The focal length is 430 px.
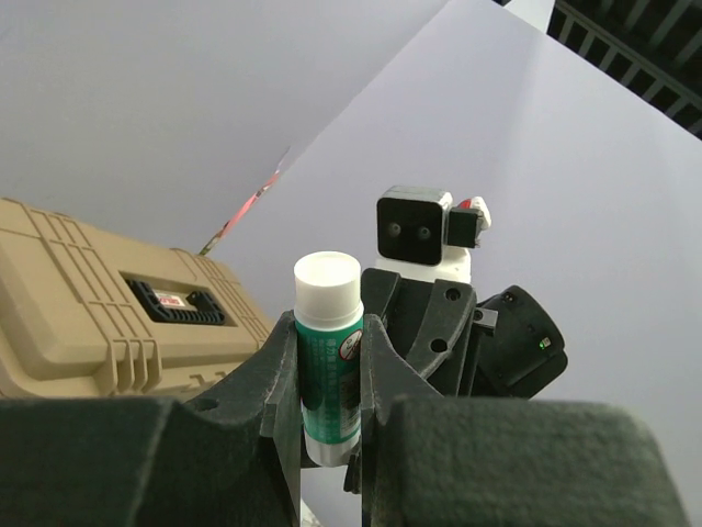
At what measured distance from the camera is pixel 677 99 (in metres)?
2.28

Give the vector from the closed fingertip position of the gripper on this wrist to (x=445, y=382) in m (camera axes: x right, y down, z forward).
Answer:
(0.052, 0.037, 0.064)

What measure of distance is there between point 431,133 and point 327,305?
0.79 m

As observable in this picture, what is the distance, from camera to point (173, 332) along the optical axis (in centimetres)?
46.5

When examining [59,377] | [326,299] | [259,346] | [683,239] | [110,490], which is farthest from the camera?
[683,239]

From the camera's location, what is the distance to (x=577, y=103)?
2.510 ft

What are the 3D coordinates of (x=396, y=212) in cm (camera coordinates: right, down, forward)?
(2.5, -3.3, 25.5)

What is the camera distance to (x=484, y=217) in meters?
0.24

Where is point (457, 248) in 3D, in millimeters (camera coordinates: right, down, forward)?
(61, -12, 254)

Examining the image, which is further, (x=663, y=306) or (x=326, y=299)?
(x=663, y=306)

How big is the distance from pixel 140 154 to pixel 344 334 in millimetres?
649

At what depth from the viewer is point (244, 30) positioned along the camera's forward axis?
0.61 metres

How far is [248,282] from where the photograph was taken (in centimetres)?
92.2

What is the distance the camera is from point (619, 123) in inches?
29.21

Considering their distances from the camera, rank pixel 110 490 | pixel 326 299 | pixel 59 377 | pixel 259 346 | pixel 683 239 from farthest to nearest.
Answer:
pixel 683 239, pixel 259 346, pixel 59 377, pixel 326 299, pixel 110 490

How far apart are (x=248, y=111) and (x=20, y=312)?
20.14 inches

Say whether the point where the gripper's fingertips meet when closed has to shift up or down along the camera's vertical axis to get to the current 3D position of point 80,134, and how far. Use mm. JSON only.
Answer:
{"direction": "up", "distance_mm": 194}

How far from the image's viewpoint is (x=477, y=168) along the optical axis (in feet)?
2.65

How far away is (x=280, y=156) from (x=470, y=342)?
75.2 cm

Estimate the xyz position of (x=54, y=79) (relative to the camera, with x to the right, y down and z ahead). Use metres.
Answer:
(-0.341, -0.215, 0.482)

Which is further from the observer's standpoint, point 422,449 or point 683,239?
point 683,239

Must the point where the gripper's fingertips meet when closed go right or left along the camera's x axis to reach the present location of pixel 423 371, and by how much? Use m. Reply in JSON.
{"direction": "right", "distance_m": 0.037}

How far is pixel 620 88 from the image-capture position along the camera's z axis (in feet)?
2.45

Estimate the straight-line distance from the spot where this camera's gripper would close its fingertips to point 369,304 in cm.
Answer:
7.8

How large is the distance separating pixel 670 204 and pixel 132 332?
81.5 centimetres

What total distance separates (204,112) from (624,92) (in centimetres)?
71.5

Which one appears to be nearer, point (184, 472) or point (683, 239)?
point (184, 472)
